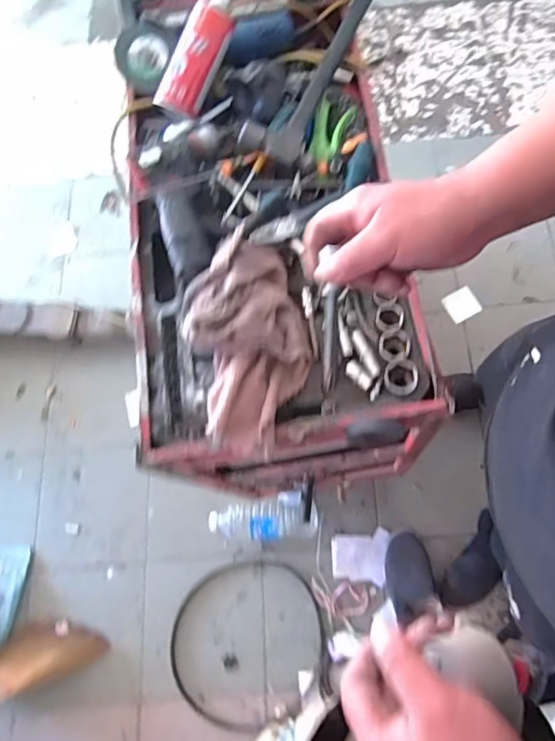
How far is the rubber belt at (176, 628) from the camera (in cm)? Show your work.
Endpoints: (249, 557), (249, 734)
Physical size ~ 43.4 cm
Size in pixels = 734 - 557 = 177 px
Focal length ~ 530 px
Distance from the camera = focal length * physical size / size in pixels = 530 * 43.4 / 177 = 130.0 cm
